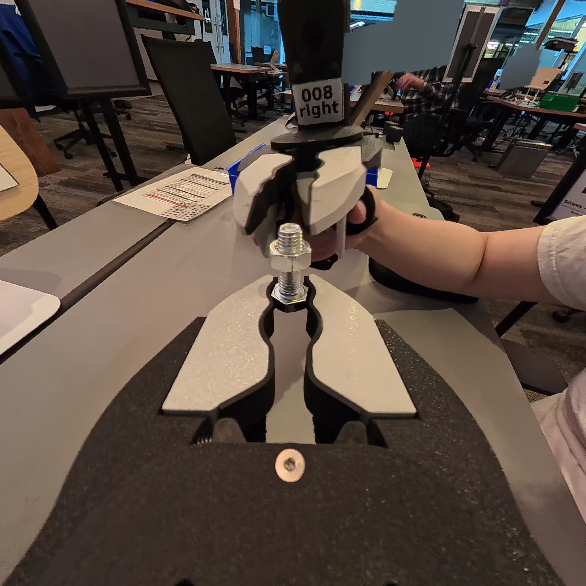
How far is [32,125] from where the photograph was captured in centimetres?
208.2

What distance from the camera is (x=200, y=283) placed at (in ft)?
1.243

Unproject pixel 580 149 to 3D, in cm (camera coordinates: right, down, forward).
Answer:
(476.6, -238.2, 407.8)

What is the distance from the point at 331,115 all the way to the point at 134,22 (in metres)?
2.495

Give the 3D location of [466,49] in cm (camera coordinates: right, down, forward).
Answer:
(95.7, -134.1, 135.4)

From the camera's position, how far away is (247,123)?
14.414ft

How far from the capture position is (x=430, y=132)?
1823 mm

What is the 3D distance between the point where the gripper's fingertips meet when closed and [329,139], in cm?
10.7

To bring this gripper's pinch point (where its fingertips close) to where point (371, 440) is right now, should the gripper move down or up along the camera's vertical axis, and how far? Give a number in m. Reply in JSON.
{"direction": "down", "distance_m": 0.045}

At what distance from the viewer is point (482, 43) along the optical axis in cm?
137.5

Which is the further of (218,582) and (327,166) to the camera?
(327,166)

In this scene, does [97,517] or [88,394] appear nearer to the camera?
[97,517]

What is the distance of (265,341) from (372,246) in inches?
10.52

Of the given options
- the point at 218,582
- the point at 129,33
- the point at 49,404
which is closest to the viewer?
the point at 218,582

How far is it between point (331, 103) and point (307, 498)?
0.241m

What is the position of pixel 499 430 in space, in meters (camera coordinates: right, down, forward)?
(0.217, 0.144, 0.258)

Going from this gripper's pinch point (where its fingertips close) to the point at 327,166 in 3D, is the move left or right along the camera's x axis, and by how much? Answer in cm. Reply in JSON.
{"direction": "right", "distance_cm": 2.0}

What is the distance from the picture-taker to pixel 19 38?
2.227 metres

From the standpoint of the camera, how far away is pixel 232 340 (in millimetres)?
84

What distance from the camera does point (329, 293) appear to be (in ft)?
0.364

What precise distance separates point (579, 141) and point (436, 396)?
23.037 ft

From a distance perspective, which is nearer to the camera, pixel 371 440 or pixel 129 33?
pixel 371 440

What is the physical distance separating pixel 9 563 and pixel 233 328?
0.828ft

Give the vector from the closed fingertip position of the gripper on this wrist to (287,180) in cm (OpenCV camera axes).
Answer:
(-0.3, -6.7, 2.0)

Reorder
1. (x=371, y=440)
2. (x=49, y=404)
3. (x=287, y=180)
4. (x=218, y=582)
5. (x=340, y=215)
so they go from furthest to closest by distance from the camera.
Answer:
(x=49, y=404) → (x=287, y=180) → (x=340, y=215) → (x=371, y=440) → (x=218, y=582)

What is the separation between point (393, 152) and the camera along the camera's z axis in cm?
116.0

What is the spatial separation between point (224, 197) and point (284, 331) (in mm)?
422
